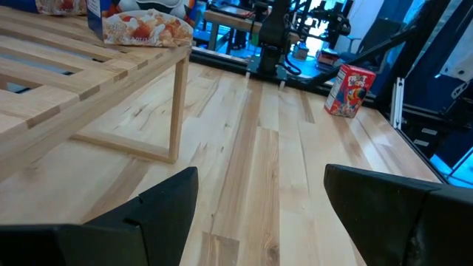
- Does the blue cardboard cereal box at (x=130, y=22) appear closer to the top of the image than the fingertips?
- yes
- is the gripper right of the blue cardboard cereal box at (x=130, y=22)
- yes
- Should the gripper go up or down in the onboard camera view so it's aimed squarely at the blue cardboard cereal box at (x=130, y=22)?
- up
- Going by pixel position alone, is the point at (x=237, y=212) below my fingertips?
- yes
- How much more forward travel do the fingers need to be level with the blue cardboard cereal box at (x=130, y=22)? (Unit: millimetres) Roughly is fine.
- 106 millimetres
